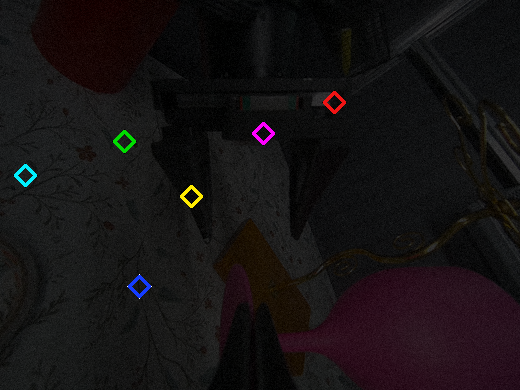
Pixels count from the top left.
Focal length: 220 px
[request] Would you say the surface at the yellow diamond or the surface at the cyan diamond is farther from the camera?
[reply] The surface at the cyan diamond.
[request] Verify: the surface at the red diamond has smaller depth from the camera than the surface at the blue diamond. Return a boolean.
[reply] True
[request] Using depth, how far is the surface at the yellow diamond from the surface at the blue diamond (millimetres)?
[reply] 156 mm.
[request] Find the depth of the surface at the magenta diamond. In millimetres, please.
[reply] 110 mm.
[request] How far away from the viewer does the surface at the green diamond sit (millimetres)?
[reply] 282 mm.
